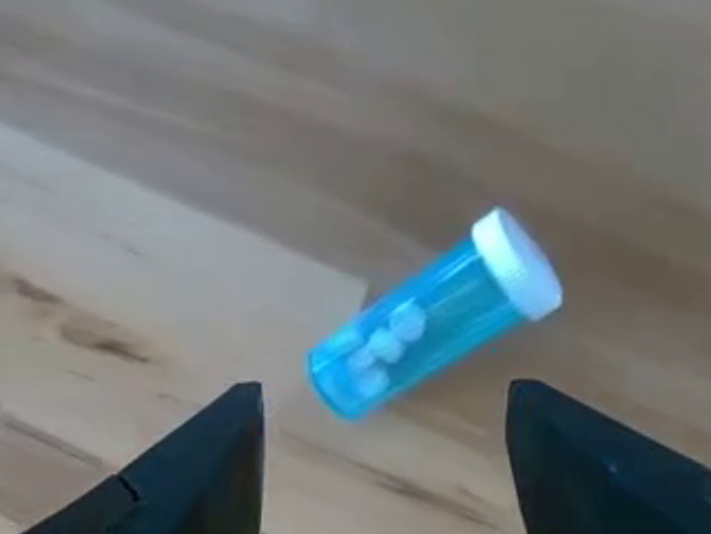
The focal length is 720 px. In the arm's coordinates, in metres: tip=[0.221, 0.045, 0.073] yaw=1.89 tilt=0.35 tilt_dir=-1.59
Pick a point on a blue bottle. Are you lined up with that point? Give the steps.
Blue bottle: at (430, 317)
Going straight down, the gripper lands at: (464, 300)
Gap right in the image ~ -0.008 m
Gap up in the image ~ -0.006 m
Image right, in the arm's axes = (cos(yaw), sin(yaw)) = (cos(1.89), sin(1.89)) = (-0.314, 0.949)
Image up, in the arm's axes = (-sin(yaw), cos(yaw)) = (-0.949, -0.314)
Move = gap right * image right + gap up * image up = -0.008 * (-0.314, 0.949) + (-0.006) * (-0.949, -0.314) = (0.008, -0.006) m
New position = tip + move = (0.221, 0.045) + (0.008, -0.006) = (0.229, 0.039) m
Distance to move = sqrt(0.008**2 + (-0.006)**2) = 0.010 m
Lined up (within 0.02 m)? 0.010 < 0.02, so yes
